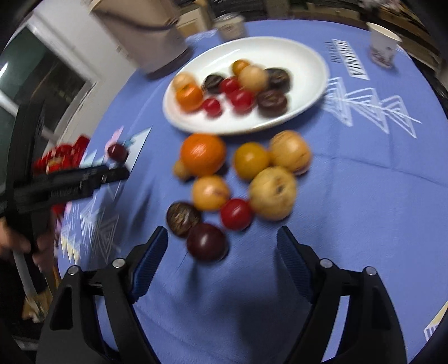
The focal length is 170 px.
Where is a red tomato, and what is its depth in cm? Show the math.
Position in the image: (236, 214)
Edges: (225, 204), (248, 226)
Apparent size = √((248 - 225)² + (226 - 204)²) = 32 px
True size ≈ 3.0 cm
Distance = focal length · true size / apparent size = 170 · 3.0 / 32 = 15.9 cm
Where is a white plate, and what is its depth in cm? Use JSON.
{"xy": [302, 63], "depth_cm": 20.5}
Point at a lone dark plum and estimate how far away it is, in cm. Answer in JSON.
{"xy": [117, 152], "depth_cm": 26.9}
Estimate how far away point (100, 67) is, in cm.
85.8
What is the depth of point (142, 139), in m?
0.289
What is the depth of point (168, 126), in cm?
27.1
